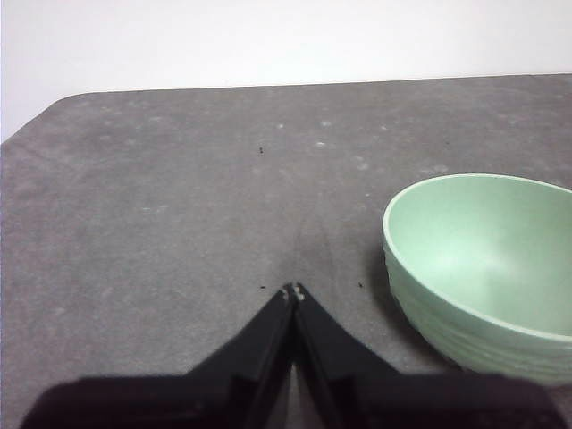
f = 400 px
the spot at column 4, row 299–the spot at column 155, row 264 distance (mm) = 111
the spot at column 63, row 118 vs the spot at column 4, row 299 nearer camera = spot at column 4, row 299
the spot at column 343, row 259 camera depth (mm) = 340
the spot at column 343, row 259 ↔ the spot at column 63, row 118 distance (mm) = 540
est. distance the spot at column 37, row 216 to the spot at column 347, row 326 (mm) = 322
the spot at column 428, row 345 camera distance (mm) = 267
